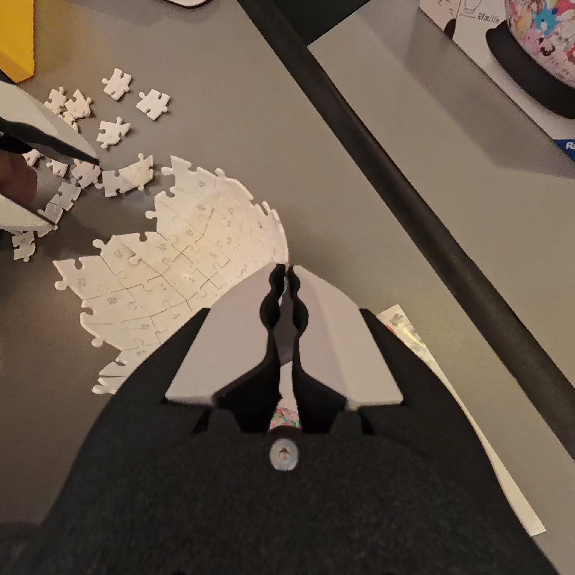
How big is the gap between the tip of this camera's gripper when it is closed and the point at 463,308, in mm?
123

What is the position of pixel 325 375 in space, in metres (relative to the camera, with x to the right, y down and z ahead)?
(0.011, 0.025, 0.069)

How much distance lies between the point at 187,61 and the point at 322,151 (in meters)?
0.179

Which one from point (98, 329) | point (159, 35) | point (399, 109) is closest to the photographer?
point (98, 329)

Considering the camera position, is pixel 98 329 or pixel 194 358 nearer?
pixel 194 358

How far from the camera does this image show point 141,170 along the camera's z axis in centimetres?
23.4

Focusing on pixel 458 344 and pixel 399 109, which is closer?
pixel 458 344

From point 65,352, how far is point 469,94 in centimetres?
40.5

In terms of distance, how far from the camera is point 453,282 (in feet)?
0.545

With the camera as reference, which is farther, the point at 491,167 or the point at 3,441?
the point at 3,441

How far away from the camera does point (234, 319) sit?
0.089 meters

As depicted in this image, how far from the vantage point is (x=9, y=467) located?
0.736 feet

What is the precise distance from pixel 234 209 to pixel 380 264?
111 mm

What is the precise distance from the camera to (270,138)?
0.695 ft

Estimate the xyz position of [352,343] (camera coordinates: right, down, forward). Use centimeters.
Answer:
(2.2, 1.9, 8.0)

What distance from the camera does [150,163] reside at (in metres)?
0.231

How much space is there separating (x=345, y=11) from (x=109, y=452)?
0.333 m

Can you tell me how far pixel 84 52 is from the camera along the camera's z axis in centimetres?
27.8

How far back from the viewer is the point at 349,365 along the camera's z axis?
2.86 inches

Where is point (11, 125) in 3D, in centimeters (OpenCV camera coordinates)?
(-16.3, -9.6, 14.3)

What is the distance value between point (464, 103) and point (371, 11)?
119 mm

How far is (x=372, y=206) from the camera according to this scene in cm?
18.5

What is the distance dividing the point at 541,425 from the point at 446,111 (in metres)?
0.221

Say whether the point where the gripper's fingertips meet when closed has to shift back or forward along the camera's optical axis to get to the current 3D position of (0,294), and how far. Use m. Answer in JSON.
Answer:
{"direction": "forward", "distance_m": 0.113}

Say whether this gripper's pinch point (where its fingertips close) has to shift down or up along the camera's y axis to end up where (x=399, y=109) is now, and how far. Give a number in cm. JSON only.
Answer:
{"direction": "up", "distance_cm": 13.0}

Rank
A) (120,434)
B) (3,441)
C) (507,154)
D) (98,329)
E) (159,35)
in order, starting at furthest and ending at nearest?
(159,35)
(3,441)
(507,154)
(98,329)
(120,434)

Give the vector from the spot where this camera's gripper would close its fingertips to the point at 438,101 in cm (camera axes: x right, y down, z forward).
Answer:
(11.6, -13.1, 4.1)
